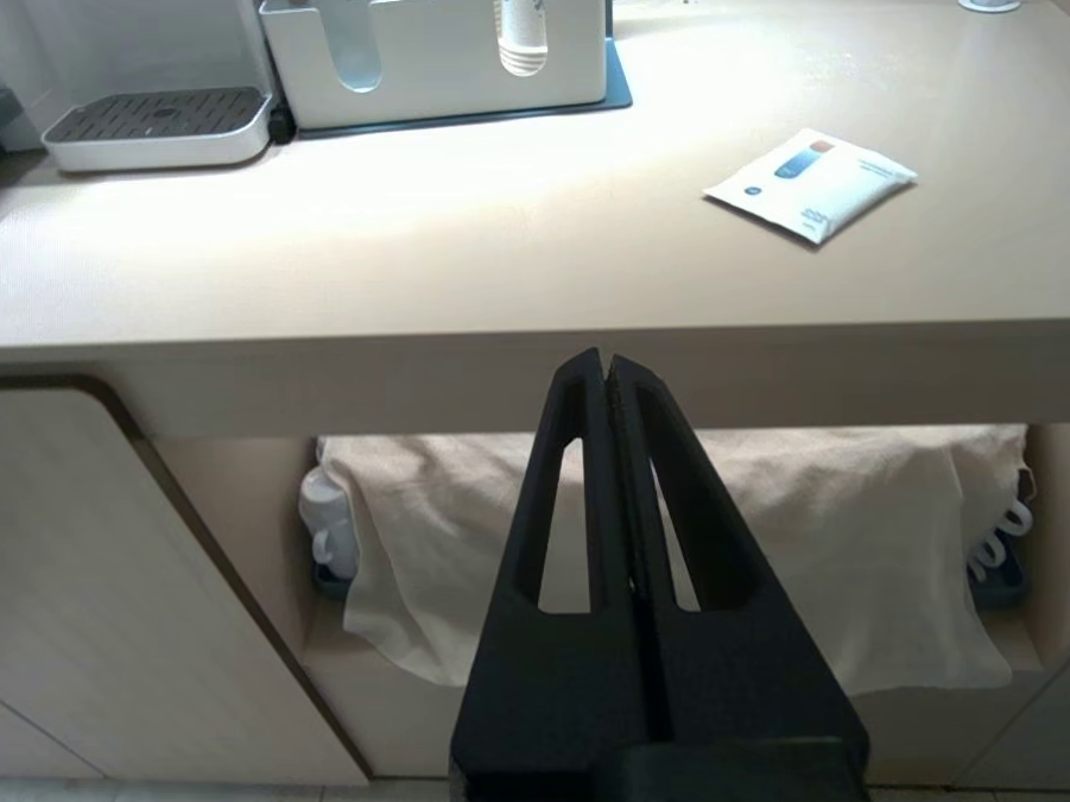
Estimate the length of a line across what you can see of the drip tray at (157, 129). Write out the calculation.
Real size ≈ 19.4 cm
Opposite edges: (43, 137), (268, 123)
Apparent size = √((268 - 43)² + (137 - 123)²) = 225 px
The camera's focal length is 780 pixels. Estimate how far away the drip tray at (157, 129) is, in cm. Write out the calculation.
Depth = focal length × real size / apparent size = 780 × 19.4 / 225 = 67.3 cm
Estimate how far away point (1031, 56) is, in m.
0.694
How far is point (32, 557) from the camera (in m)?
0.704
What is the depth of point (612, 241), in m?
0.541
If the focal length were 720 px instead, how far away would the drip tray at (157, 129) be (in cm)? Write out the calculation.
Depth = focal length × real size / apparent size = 720 × 19.4 / 225 = 62.1 cm
